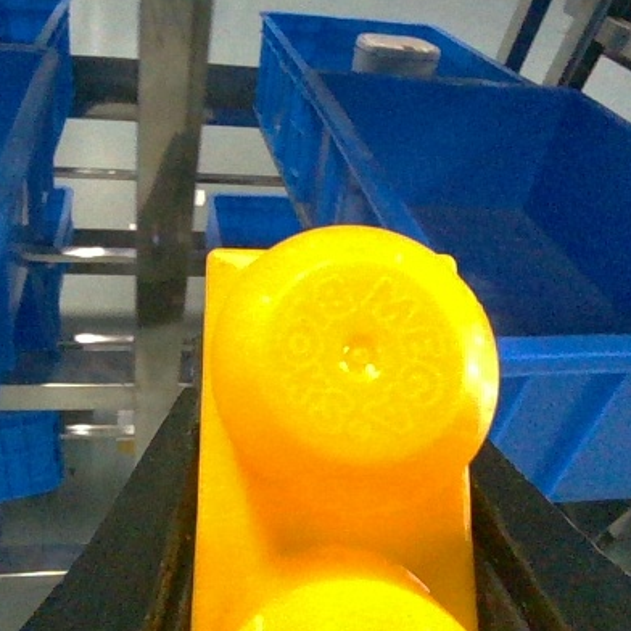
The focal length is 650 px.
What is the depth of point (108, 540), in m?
0.066
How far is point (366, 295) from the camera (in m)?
0.066
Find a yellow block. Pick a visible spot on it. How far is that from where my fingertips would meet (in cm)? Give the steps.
Where the fingertips would meet: pixel (301, 412), depth ≈ 10.0 cm
Yellow block: pixel (350, 395), depth ≈ 6.5 cm
Forward = object depth − fingertip depth = 6.5 − 10.0 = -3.5 cm
Right of the fingertips ≈ 0.2 cm
Down from the fingertips ≈ -1.0 cm
Distance = √(forward² + right² + down²) = √((-3.5)² + 0.2² + (-1.0)²) = 3.6 cm
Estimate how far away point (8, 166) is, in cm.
47.6
